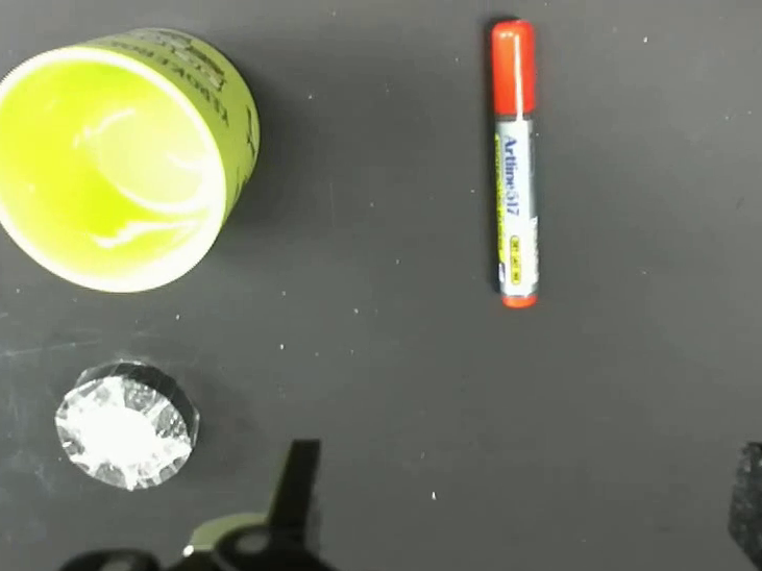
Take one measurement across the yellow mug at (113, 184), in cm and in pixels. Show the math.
True size ≈ 8.6 cm
Edges: (60, 49), (153, 287)
Size in pixels = sqrt((153 - 60)^2 + (287 - 49)^2) = 256 px
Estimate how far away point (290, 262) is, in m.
0.387
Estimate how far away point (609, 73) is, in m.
0.346
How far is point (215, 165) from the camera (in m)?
0.269
